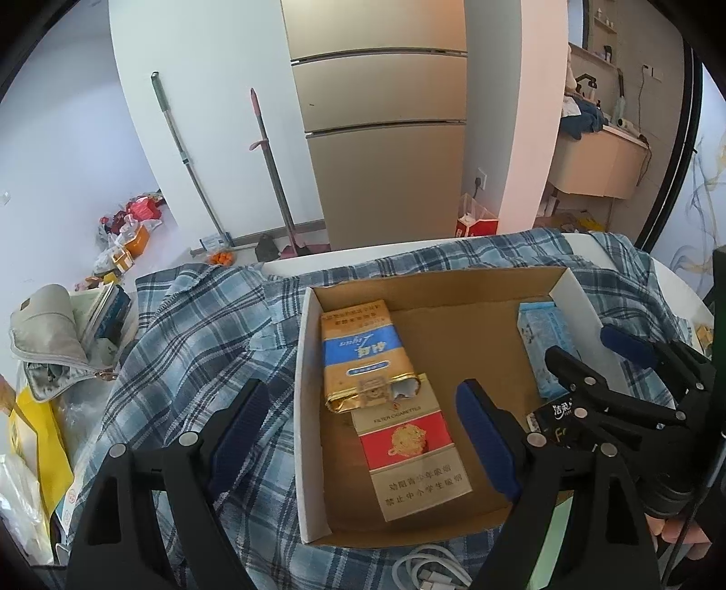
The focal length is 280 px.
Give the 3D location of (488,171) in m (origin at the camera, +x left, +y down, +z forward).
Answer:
(-0.590, -0.634, 1.111)

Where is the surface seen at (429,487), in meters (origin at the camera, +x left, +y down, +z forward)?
(-0.039, 0.107, 0.136)

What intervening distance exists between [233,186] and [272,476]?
1.502m

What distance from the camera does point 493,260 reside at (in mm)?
283

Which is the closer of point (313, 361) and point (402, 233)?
point (313, 361)

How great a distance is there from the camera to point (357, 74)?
58.9cm

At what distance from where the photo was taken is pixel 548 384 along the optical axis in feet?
0.561

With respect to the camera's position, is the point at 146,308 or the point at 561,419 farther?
the point at 146,308

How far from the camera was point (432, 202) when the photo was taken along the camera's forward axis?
3.166 feet

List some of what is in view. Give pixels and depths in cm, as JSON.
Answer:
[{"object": "gold-and-blue soft packet", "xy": [365, 354], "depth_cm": 18.1}, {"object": "red-and-white carton", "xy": [408, 454], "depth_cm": 15.0}]

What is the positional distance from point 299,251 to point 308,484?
122.7 centimetres

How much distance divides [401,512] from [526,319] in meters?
0.176

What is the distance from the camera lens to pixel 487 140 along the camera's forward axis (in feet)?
3.342

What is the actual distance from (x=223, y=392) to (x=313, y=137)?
796 mm

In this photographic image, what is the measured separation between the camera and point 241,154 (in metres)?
1.157

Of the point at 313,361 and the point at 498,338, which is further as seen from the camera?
the point at 498,338

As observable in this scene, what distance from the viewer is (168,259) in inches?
64.85

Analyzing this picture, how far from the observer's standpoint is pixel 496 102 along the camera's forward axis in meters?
0.839
